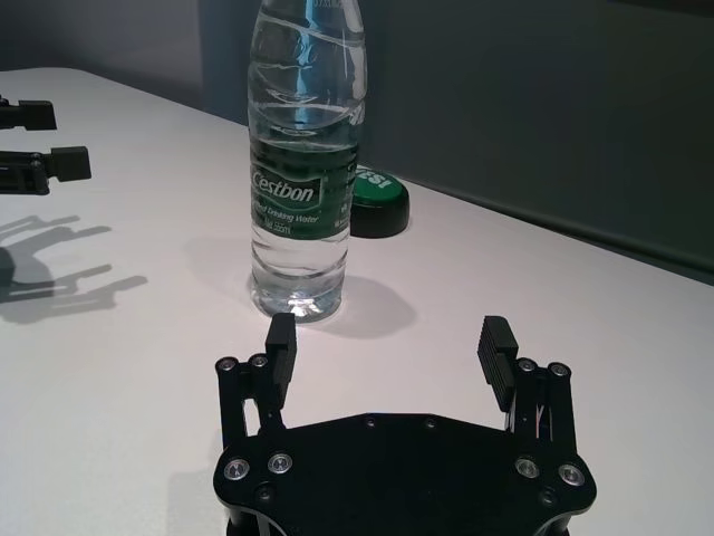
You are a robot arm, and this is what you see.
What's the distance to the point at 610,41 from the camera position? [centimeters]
58.4 cm
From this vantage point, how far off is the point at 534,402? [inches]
5.1 in
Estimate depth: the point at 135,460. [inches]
7.9 in
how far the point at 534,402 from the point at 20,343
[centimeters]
27.0 cm
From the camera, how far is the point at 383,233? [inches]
15.1 in
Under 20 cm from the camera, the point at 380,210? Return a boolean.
False
